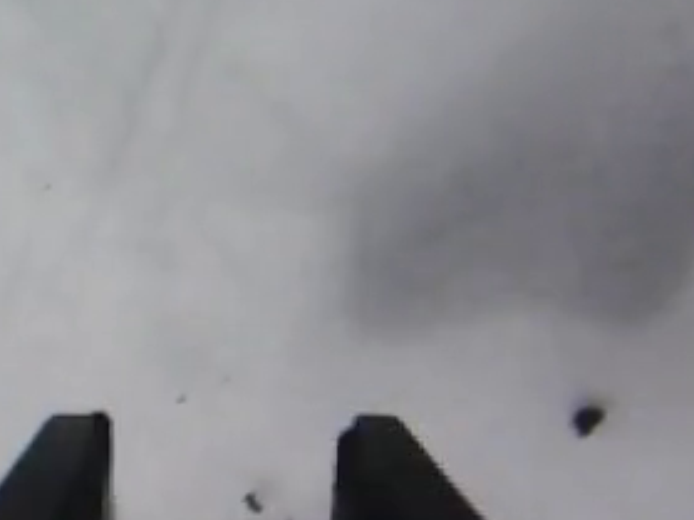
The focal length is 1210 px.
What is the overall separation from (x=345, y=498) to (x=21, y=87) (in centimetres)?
6.9

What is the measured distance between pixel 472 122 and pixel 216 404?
0.051 meters

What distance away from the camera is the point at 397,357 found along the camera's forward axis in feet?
0.485

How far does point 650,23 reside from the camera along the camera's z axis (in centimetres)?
12.7

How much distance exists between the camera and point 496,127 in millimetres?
135

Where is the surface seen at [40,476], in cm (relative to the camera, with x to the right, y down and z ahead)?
(-2.6, 1.8, 10.1)

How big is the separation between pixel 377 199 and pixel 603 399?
0.112 feet

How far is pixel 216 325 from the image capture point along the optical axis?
153mm

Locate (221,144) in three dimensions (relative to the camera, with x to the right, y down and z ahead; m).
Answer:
(-0.015, -0.014, 0.144)

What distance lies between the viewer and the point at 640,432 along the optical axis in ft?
0.471

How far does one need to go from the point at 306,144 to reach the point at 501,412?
0.039 m

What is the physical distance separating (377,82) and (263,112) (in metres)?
0.014

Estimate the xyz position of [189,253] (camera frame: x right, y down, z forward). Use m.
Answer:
(-0.020, -0.001, 0.150)

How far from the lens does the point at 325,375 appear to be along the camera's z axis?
15.1cm

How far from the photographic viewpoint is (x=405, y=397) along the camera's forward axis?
0.150m

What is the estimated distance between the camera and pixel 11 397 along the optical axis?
6.50 inches

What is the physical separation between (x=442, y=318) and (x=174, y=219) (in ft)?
0.114

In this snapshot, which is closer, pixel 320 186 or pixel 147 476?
pixel 320 186

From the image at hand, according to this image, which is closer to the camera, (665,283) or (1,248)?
(665,283)

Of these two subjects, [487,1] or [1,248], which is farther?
[1,248]

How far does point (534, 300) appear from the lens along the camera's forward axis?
0.462 feet
